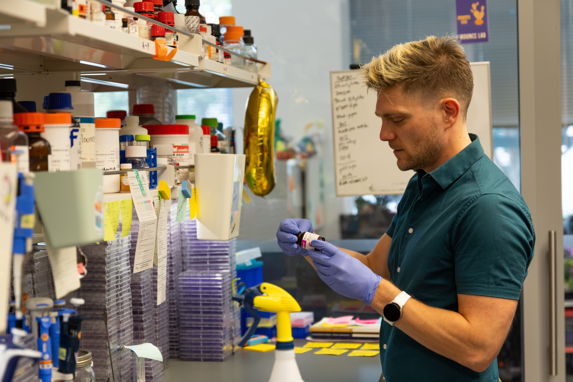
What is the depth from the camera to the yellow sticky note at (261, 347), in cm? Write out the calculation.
Edge pixels: (243, 348), (275, 345)
True span parallel to the image plane ≈ 12.8 cm
Span in pixels = √((275 - 243)² + (348 - 345)²) = 32 px
Focal length ≈ 530 px
Distance = focal length · true span / span in pixels = 530 · 12.8 / 32 = 212.0 cm
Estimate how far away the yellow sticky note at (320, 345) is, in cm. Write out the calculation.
Edge pixels: (304, 344), (332, 344)
True span parallel to the image plane ≈ 11.4 cm
Span in pixels = 332 - 304 = 28 px
Distance = focal length · true span / span in pixels = 530 · 11.4 / 28 = 215.8 cm
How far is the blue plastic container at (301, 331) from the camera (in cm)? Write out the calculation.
Edge pixels: (291, 331), (309, 331)
True span parallel to the image plane ≈ 7.7 cm
Span in pixels = 309 - 291 = 18 px
Distance = focal length · true span / span in pixels = 530 · 7.7 / 18 = 226.7 cm
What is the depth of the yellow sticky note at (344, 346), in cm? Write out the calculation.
Edge pixels: (332, 346), (360, 345)
True span parallel to the image plane ≈ 11.4 cm
Span in pixels = √((360 - 332)² + (346 - 345)²) = 28 px
Distance = focal length · true span / span in pixels = 530 · 11.4 / 28 = 215.8 cm
